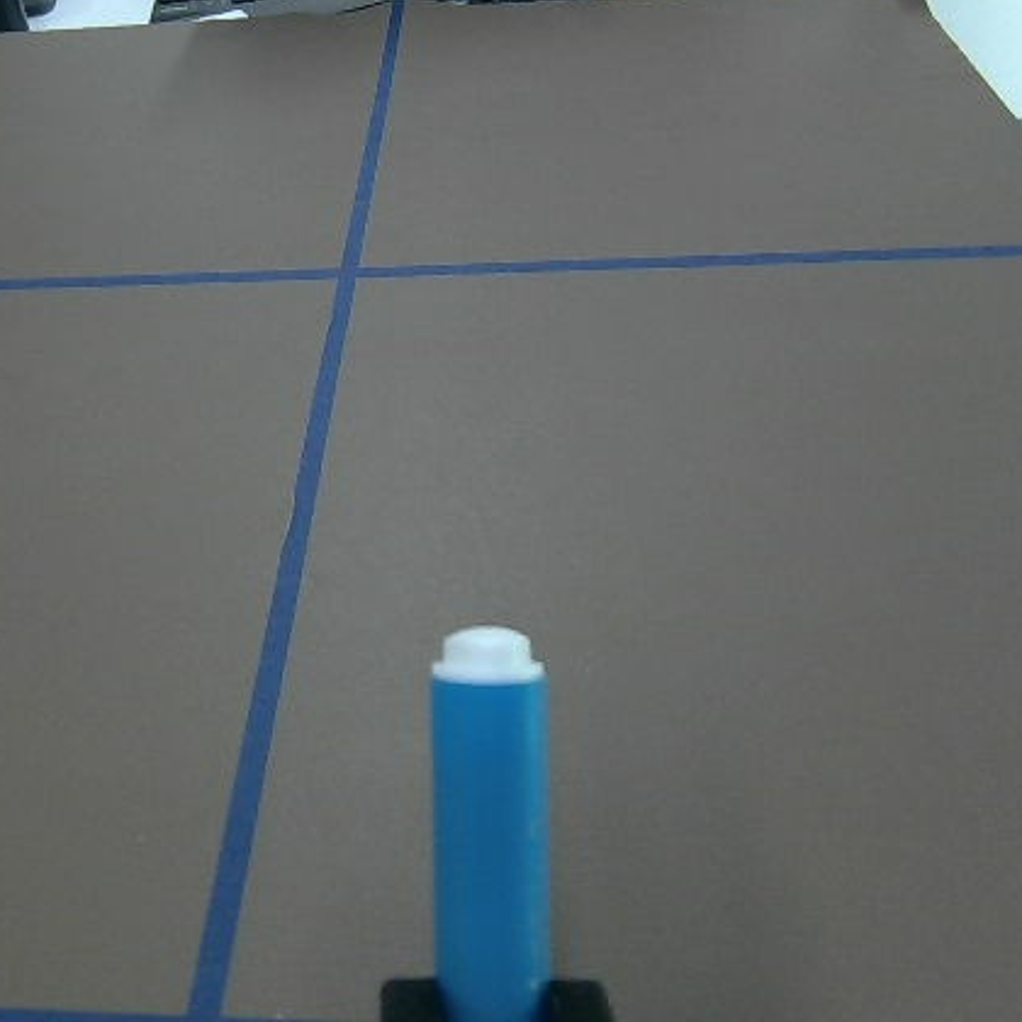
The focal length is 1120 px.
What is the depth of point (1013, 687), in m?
0.387
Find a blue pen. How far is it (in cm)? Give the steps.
Position in the image: (487, 682)
Opposite edges: (434, 825), (546, 824)
Apparent size = √((546 − 434)² + (825 − 824)²) = 112 px
Actual size ≈ 1.7 cm
Depth = focal length × actual size ÷ apparent size = 1120 × 1.7 ÷ 112 = 17.0 cm
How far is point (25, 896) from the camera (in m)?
0.346
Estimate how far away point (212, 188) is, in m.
0.682
